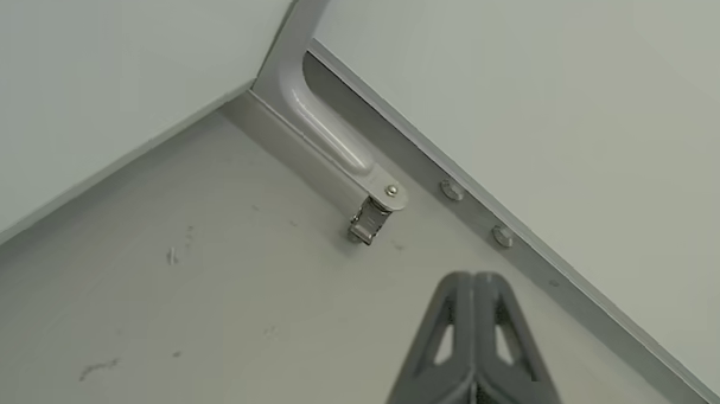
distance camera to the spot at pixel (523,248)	80.2 cm
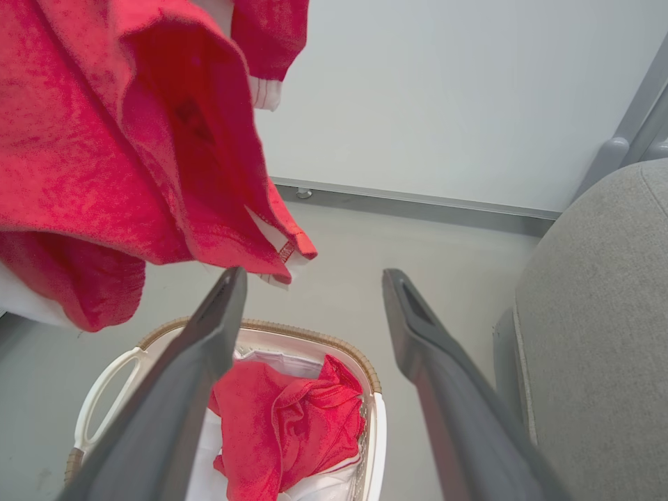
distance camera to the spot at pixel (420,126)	60.2 cm
